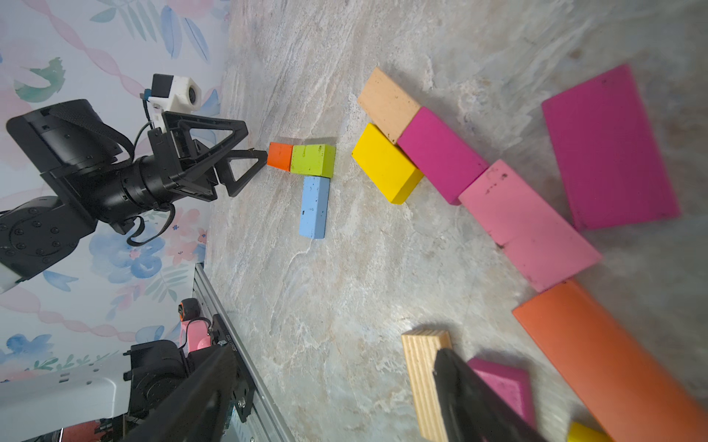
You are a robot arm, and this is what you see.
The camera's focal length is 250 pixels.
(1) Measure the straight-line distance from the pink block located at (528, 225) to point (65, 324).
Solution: 814 millimeters.
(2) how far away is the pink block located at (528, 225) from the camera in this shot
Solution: 124 millimeters.
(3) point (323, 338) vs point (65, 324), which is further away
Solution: Point (65, 324).
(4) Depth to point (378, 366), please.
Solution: 210 millimeters.
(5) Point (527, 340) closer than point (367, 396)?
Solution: Yes.
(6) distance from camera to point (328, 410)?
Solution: 254 millimeters.
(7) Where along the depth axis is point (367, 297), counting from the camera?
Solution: 221 millimeters.
